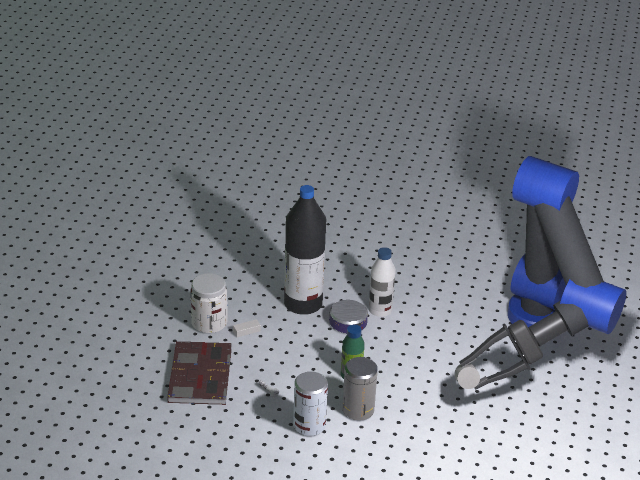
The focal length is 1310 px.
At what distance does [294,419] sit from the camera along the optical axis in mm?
2630

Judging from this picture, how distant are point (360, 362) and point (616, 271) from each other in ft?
2.625

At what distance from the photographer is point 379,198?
3.320 m

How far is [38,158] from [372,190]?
0.875 metres

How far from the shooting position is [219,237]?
10.379ft

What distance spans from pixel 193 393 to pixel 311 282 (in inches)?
14.95

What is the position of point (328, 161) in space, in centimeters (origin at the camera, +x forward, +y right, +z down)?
(345.0, 2.2, -20.7)

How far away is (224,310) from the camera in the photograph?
9.378 feet

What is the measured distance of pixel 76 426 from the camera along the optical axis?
2.634m

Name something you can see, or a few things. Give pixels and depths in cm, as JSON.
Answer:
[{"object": "can", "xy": [310, 403], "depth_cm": 257.5}, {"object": "cylinder", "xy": [467, 376], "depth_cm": 262.6}]

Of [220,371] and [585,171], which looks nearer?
[220,371]

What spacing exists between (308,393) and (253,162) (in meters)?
1.019

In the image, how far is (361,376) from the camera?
260.2cm

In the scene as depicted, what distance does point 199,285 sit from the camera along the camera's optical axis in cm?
283.0

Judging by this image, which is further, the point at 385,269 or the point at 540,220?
the point at 385,269

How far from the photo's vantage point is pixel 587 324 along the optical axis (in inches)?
103.13

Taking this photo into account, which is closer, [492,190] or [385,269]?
[385,269]

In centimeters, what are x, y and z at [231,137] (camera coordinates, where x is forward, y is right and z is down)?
(353.0, -23.8, -27.6)
